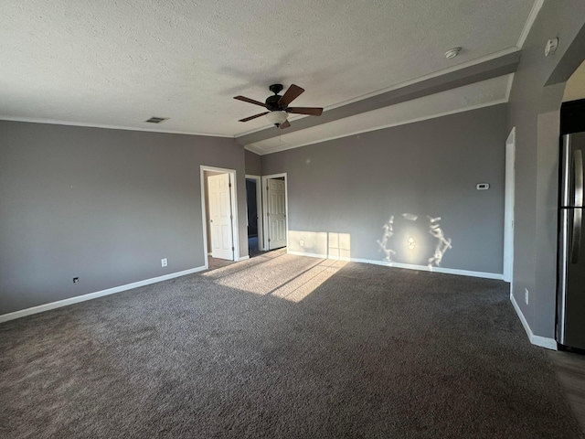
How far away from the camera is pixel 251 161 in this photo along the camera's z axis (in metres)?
6.80

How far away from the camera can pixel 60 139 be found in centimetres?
362

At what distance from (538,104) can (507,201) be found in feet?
7.11

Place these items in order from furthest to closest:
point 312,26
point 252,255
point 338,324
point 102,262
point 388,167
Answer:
point 252,255 > point 388,167 > point 102,262 > point 338,324 > point 312,26

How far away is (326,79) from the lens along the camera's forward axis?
309 centimetres

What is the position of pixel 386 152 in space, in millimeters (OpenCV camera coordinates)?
(1803, -1293, 5059)

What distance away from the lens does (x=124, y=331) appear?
280 centimetres

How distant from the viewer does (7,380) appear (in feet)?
6.81

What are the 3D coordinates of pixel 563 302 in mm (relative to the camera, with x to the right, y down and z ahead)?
(2201, 672, 2135)

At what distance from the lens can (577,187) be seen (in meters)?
2.02

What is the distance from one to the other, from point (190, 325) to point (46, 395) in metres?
1.21

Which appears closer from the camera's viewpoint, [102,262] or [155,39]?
[155,39]

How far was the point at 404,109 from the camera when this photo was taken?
4.30 metres

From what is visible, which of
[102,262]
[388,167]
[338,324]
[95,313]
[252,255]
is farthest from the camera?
[252,255]

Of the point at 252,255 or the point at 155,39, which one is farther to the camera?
the point at 252,255

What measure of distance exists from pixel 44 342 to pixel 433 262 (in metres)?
5.44

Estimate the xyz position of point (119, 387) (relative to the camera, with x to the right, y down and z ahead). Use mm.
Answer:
(-1275, 1235, 1935)

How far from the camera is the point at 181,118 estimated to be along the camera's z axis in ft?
13.6

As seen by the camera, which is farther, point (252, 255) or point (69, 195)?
point (252, 255)

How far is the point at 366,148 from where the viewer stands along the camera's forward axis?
17.4 ft

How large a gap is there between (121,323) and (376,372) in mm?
2790

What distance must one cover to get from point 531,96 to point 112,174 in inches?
206

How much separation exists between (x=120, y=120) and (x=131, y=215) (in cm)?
146
